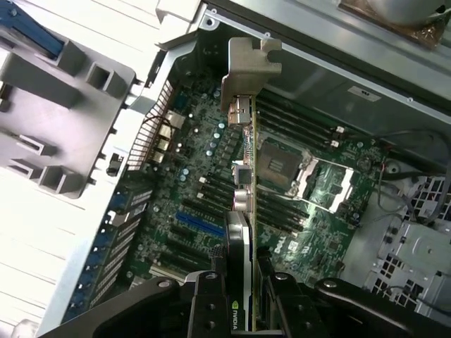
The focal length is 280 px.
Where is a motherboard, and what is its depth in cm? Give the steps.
Position in the image: (313, 183)
Endpoints: (145, 169), (351, 238)
Span in the image = √((351 - 145)² + (238 - 169)²) = 217 px
True span ≈ 30.3 cm
Depth = focal length · true span / span in the image = 280 · 30.3 / 217 = 39.1 cm
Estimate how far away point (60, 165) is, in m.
0.395
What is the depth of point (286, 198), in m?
0.387
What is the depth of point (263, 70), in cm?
12.7
